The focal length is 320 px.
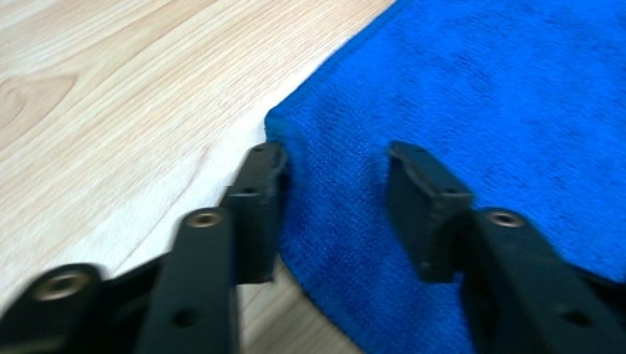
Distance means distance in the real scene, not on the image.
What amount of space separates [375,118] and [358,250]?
0.146ft

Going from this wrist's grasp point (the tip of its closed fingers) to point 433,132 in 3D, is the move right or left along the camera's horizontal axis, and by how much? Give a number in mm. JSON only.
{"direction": "right", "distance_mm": 31}

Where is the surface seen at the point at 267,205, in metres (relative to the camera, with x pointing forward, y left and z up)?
(0.075, 0.011, -0.007)

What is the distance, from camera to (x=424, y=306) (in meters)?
0.088

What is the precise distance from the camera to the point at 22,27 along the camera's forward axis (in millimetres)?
136

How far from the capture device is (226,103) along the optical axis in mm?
124

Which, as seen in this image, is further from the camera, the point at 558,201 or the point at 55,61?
the point at 55,61

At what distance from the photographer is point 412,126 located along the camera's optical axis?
0.109 meters

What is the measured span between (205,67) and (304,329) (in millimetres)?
105

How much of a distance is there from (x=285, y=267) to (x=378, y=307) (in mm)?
28

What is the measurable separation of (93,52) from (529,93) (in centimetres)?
17.2

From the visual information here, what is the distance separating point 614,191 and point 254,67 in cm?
13.3

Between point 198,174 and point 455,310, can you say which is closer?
point 455,310

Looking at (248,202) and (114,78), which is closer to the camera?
(248,202)

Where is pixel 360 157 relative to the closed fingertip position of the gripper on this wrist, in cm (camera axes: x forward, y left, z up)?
(-0.9, -0.5, 0.8)

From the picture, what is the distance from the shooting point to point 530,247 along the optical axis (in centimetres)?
6.2

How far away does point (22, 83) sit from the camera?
125 millimetres

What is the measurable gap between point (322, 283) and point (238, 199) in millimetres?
36

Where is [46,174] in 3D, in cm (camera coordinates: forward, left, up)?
(11.2, 9.4, 0.1)

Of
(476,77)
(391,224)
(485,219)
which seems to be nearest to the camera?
(485,219)

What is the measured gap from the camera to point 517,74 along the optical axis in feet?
0.395

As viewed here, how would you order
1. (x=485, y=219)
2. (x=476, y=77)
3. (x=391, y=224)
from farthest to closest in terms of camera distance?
1. (x=476, y=77)
2. (x=391, y=224)
3. (x=485, y=219)

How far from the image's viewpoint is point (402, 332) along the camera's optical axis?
0.281 feet

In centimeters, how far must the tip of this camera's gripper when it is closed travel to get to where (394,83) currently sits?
4.2

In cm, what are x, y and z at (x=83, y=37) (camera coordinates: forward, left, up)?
(13.4, 9.7, 5.9)

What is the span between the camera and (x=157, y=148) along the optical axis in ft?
0.381

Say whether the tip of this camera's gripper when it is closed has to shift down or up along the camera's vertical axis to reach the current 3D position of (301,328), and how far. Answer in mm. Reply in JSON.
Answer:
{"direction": "down", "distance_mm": 43}
